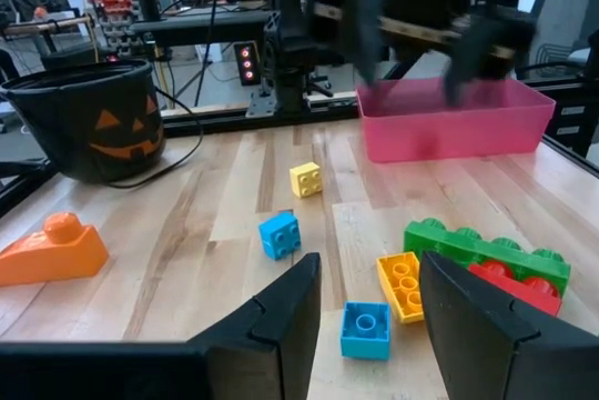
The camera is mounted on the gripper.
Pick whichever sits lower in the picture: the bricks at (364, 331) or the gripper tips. The bricks at (364, 331) is lower in the picture.
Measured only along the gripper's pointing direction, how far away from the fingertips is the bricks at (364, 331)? In the pointing direction, the distance still to close between the jaws and the bricks at (364, 331) is 3.7 inches.
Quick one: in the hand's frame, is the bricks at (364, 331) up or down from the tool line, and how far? In the gripper frame, the vertical correction needed to align with the bricks at (364, 331) is 4.0 inches down.
